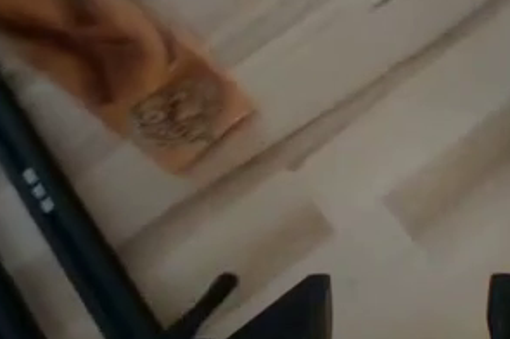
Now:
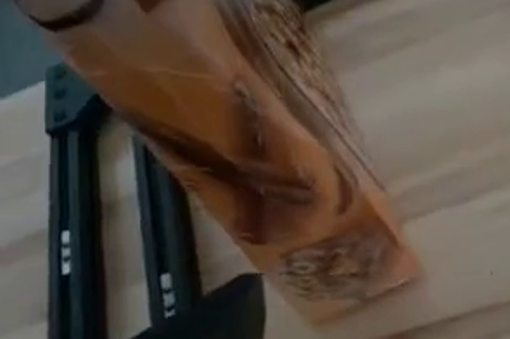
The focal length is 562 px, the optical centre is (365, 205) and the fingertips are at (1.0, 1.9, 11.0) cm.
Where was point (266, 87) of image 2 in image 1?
out of view
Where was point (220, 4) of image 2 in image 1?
out of view
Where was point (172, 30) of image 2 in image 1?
out of view
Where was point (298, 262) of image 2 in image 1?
[147, 113]
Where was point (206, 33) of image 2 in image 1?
out of view
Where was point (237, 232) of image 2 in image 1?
[87, 96]
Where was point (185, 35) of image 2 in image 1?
out of view
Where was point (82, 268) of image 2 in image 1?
out of view
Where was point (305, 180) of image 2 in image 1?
[131, 37]
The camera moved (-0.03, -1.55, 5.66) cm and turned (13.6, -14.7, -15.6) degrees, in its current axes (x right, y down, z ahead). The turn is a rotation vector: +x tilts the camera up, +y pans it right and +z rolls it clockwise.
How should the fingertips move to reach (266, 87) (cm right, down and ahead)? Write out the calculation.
Same point in image 1: out of view, so can't triangulate
Depth: about 13.1 cm
Right of the camera = (x - centre x) * depth / focal length = (266 - 365) * 13.1 / 562 = -2.3 cm
Down from the camera = (y - centre y) * depth / focal length = (87 - 205) * 13.1 / 562 = -2.8 cm
Offset = (right, down, depth) - fingertips = (-2.3, -2.8, 13.1) - (1.0, 1.9, 11.0) = (-3.3, -4.7, 2.1) cm
Between the fingers? no
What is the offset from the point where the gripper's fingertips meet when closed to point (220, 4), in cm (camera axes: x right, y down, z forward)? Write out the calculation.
Same point in image 1: out of view, so can't triangulate
Depth: about 11.6 cm
Right of the camera = (x - centre x) * depth / focal length = (220 - 365) * 11.6 / 562 = -3.0 cm
Down from the camera = (y - centre y) * depth / focal length = (4 - 205) * 11.6 / 562 = -4.1 cm
Offset = (right, down, depth) - fingertips = (-3.0, -4.1, 11.6) - (1.0, 1.9, 11.0) = (-4.0, -6.0, 0.6) cm
Between the fingers? no
